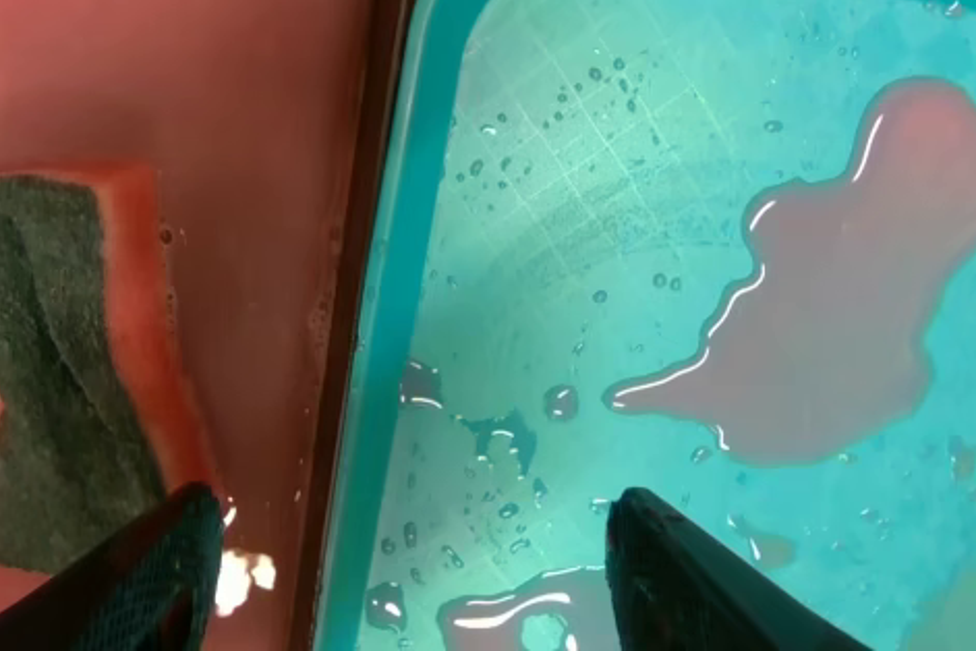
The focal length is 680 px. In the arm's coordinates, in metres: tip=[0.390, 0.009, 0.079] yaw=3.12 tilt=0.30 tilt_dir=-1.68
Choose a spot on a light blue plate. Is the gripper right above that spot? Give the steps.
Light blue plate: at (757, 9)
Spot straight below the gripper: (405, 360)
Error right in the image ≈ 0.085 m
Error up in the image ≈ 0.089 m
Image right, in the arm's axes = (cos(yaw), sin(yaw)) = (cos(3.12), sin(3.12)) = (-1.000, 0.022)
Image up, in the arm's axes = (-sin(yaw), cos(yaw)) = (-0.022, -1.000)
Move = error right * image right + error up * image up = 0.085 * (-1.000, 0.022) + 0.089 * (-0.022, -1.000) = (-0.087, -0.087) m
New position = tip + move = (0.390, 0.009) + (-0.087, -0.087) = (0.303, -0.078) m
Length of the move = sqrt((-0.087)^2 + (-0.087)^2) = 0.123 m
Lined up (within 0.02 m)? 0.123 >= 0.02, so no
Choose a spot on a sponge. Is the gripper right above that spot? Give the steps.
Sponge: at (30, 245)
Spot straight below the gripper: (405, 360)
Error right in the image ≈ -0.080 m
Error up in the image ≈ 0.032 m
Image right, in the arm's axes = (cos(yaw), sin(yaw)) = (cos(3.12), sin(3.12)) = (-1.000, 0.022)
Image up, in the arm's axes = (-sin(yaw), cos(yaw)) = (-0.022, -1.000)
Move = error right * image right + error up * image up = -0.080 * (-1.000, 0.022) + 0.032 * (-0.022, -1.000) = (0.079, -0.034) m
New position = tip + move = (0.390, 0.009) + (0.079, -0.034) = (0.469, -0.025) m
Length of the move = sqrt(0.079^2 + (-0.034)^2) = 0.086 m
Lined up (within 0.02 m)? 0.086 >= 0.02, so no
